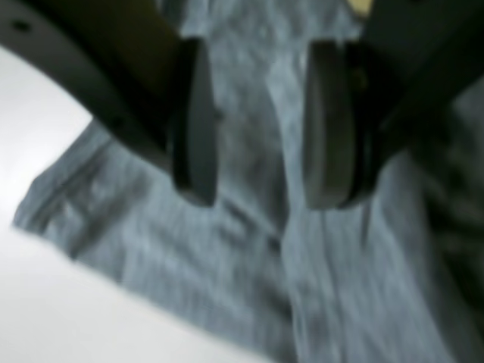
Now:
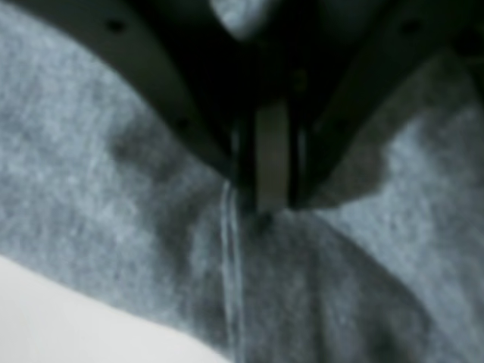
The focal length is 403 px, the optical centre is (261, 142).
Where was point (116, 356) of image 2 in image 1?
out of view
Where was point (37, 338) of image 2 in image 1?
out of view
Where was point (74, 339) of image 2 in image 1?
out of view
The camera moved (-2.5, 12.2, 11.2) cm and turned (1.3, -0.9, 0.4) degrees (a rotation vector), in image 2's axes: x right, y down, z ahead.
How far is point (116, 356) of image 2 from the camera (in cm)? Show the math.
Same point in image 1: out of view, so can't triangulate
Depth by eye ≈ 11.8 cm
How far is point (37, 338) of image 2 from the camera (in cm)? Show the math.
Same point in image 1: out of view, so can't triangulate
Depth by eye ≈ 12.2 cm
